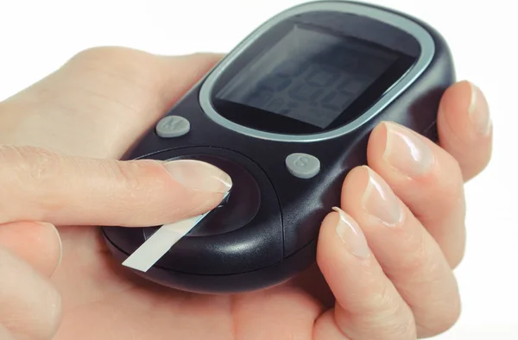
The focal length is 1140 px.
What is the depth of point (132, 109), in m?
0.26
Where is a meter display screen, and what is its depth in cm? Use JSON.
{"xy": [308, 76], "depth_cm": 26.1}
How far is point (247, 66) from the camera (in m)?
0.26
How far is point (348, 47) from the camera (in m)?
0.27
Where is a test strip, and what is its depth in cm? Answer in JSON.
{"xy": [162, 242], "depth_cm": 21.7}
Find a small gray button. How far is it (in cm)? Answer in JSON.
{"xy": [173, 127], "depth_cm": 24.2}
